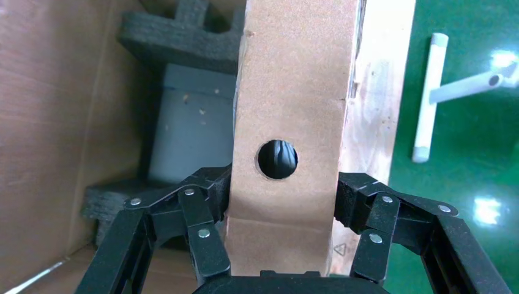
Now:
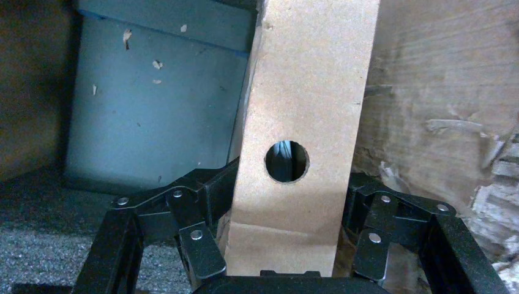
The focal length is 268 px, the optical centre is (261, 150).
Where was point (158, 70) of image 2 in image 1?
[203, 114]
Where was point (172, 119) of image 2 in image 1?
[210, 143]
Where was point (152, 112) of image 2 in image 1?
[199, 140]
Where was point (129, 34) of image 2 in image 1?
[187, 96]
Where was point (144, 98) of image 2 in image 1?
[195, 132]
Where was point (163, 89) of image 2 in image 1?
[206, 126]
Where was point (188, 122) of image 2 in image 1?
[220, 145]
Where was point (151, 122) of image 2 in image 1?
[198, 145]
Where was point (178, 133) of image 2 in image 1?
[213, 152]
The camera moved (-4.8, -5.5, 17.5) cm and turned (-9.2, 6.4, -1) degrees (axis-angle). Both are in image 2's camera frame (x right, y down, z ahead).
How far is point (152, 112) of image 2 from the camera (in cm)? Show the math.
Same point in image 1: (199, 140)
Lens distortion: small
Corrected for the turn = (199, 140) rotated by (9.2, -6.4, 1) degrees = (165, 94)
Shift in y = 94 - 112 = -18 px
Pixels from centre = 94 - 150 = -56 px
Depth = (focal length * move down - pixels from centre * move ahead) / shift = (268 * (-5.5) - (-56) * 17.5) / (-18) = (-1474 - (-980)) / (-18) = -494 / (-18) = 27.4 cm
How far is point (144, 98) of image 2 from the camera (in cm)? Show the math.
Same point in image 1: (195, 132)
Lens distortion: small
Corrected for the turn = (195, 132) rotated by (9.2, -6.4, 1) degrees = (161, 85)
Shift in x = 161 - 144 = 17 px
Pixels from centre = 161 - 261 = -100 px
Depth = (focal length * move right - pixels from centre * move ahead) / shift = (268 * (-4.8) - (-100) * 17.5) / 17 = (-1286.4 - (-1750)) / 17 = 463.6 / 17 = 27.3 cm
